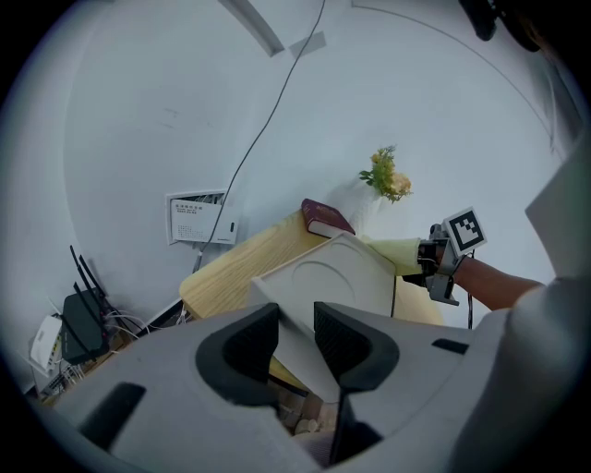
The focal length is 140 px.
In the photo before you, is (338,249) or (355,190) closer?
(338,249)

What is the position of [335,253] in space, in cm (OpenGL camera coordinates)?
(5.5, -2.3, -18.3)

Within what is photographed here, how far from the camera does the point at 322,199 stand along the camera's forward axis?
63.2 cm

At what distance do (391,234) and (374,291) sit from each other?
1.802ft

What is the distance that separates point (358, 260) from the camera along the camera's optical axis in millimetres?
188

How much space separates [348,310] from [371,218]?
1.456 ft

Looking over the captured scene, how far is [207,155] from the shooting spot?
1.571 ft

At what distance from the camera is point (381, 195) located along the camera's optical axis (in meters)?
0.405

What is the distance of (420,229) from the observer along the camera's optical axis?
51.3 centimetres

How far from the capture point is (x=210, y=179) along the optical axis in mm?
558

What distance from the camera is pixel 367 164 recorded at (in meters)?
0.520

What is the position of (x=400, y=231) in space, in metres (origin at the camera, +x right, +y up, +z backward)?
(0.483, 0.024, -0.552)

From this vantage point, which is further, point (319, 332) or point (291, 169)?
point (291, 169)

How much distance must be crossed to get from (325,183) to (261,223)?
40.9cm

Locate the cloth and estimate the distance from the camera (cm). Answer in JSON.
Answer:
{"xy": [394, 253], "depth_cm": 22.2}

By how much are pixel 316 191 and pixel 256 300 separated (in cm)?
59.2

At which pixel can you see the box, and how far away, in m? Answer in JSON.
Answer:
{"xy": [328, 282], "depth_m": 0.145}

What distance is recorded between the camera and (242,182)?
0.706 m
